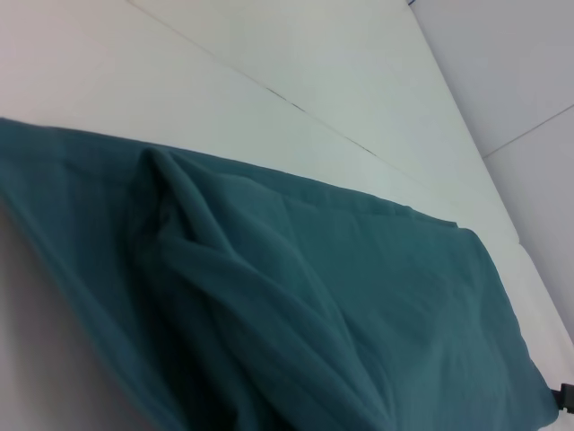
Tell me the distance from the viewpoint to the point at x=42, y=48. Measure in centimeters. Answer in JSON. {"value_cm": 27.3}
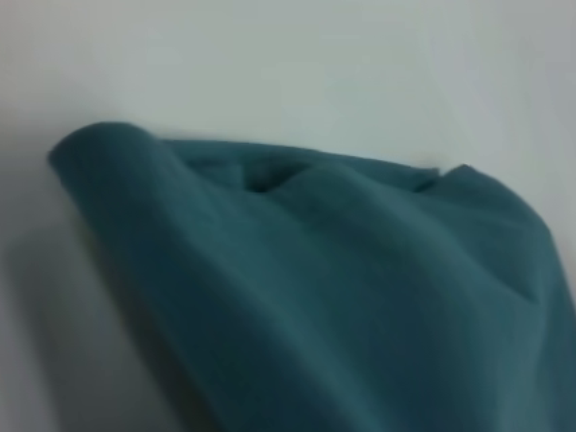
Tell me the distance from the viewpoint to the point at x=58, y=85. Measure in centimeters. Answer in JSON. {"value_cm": 22.3}
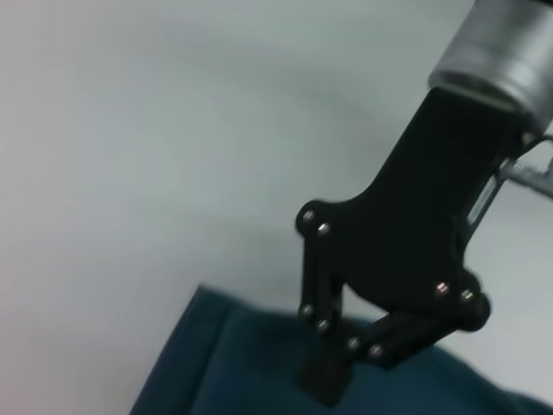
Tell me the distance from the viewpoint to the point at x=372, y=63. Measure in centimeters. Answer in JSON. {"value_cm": 65.6}
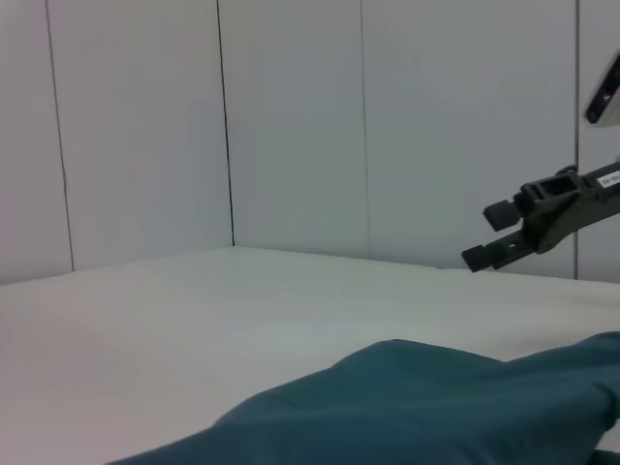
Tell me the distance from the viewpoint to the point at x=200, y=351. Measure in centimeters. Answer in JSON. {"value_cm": 60.1}
